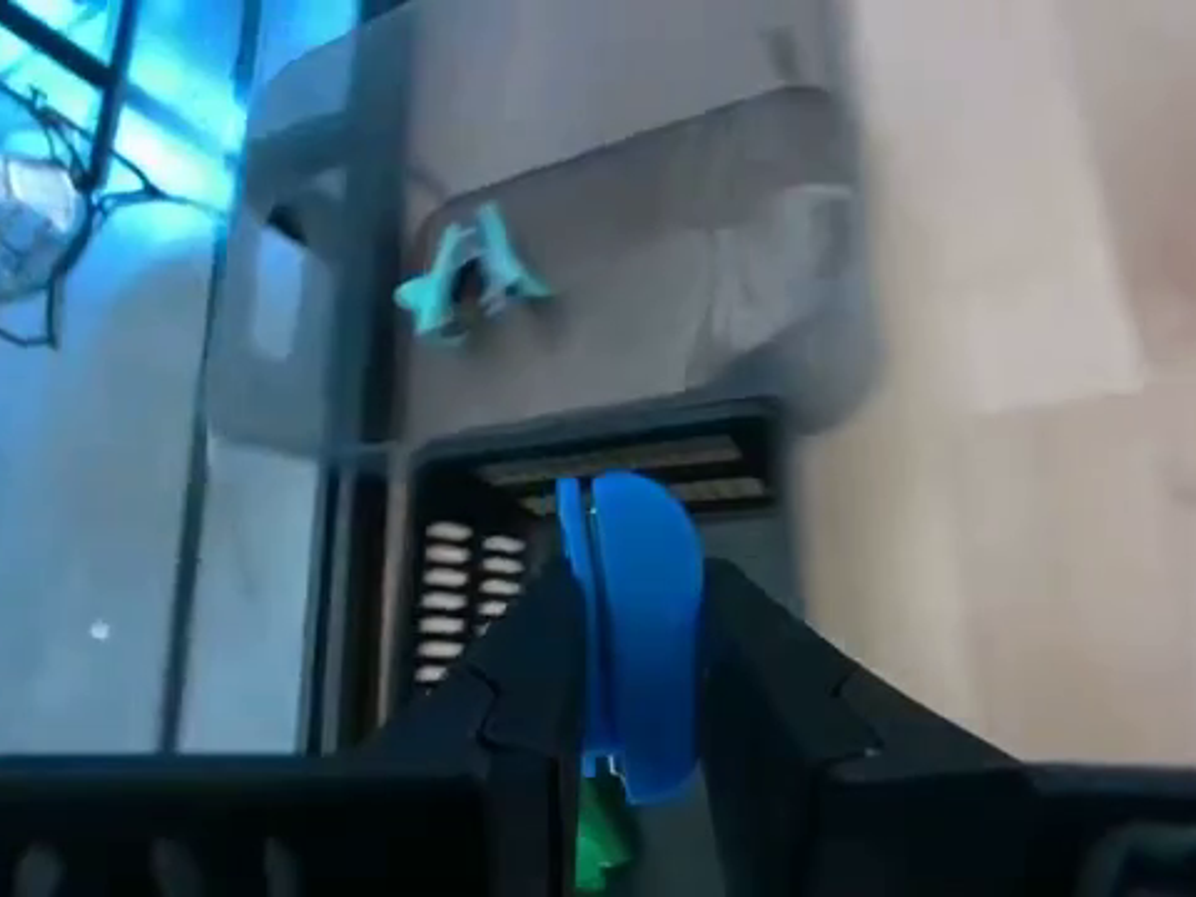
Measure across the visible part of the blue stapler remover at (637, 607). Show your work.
Physical size ≈ 4.1 cm
Endpoints: (624, 475), (658, 802)
Size in pixels = √((658 - 624)² + (802 - 475)²) = 329 px
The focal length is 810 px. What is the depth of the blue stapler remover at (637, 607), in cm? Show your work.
Distance from the camera = focal length · physical size / size in pixels = 810 · 4.1 / 329 = 10.1 cm
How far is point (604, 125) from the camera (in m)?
0.303
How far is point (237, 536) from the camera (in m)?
1.574
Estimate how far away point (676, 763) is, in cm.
9.2
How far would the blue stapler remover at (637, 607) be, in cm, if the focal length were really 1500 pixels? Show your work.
Distance from the camera = focal length · physical size / size in pixels = 1500 · 4.1 / 329 = 18.7 cm
